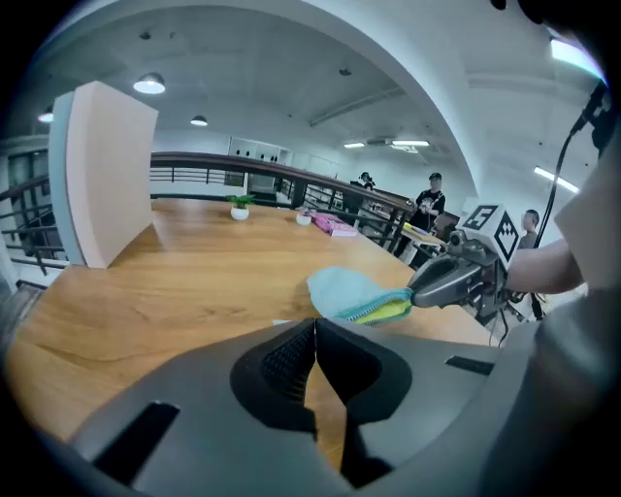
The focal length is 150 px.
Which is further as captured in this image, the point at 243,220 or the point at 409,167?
the point at 409,167

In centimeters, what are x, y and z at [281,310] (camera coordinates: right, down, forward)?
(-4.6, 9.8, 21.5)

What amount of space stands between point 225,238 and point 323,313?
12.34 inches

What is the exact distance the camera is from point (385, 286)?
34.8 centimetres

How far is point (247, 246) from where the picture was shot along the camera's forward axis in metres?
0.35

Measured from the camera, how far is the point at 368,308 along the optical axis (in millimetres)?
172

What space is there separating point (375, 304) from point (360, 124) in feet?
18.80

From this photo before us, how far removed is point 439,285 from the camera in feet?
0.48

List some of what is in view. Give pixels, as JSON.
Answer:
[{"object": "pouch", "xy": [349, 291]}]

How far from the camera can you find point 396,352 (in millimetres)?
52

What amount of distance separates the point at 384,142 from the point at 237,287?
5.56 metres

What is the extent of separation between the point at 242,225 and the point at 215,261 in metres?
0.21

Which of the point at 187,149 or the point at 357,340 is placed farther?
the point at 187,149

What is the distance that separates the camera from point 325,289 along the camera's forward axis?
0.824 feet

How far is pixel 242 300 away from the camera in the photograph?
0.686ft

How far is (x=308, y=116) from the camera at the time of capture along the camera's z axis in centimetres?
424.3

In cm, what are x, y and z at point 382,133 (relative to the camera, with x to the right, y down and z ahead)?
(239.7, -383.0, 391.4)
